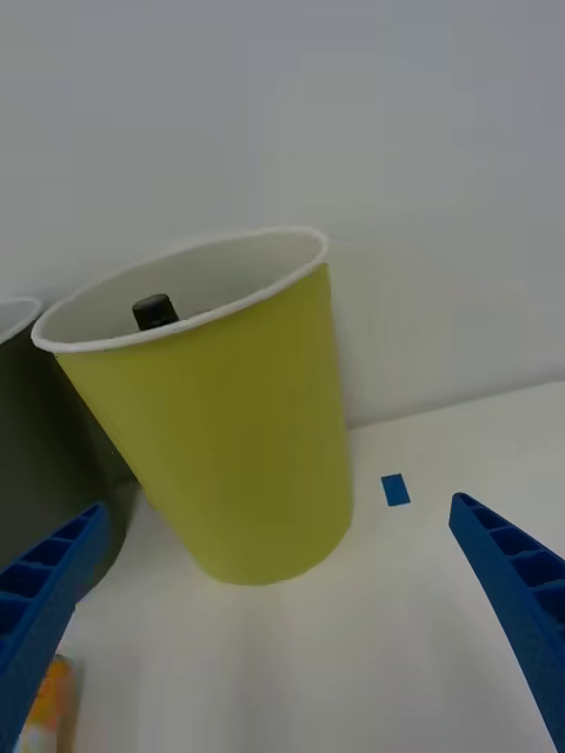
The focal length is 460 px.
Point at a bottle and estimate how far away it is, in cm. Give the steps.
Position in the image: (159, 310)
Opposite edges: (135, 319), (172, 304)
Span in pixels = √((172 - 135)² + (319 - 304)²) = 40 px
Real span ≈ 3.0 cm
Distance from the camera = focal length × real span / span in pixels = 460 × 3.0 / 40 = 34.5 cm
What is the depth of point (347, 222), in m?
0.393
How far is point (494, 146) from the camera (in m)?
0.370
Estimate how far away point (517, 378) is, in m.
0.486
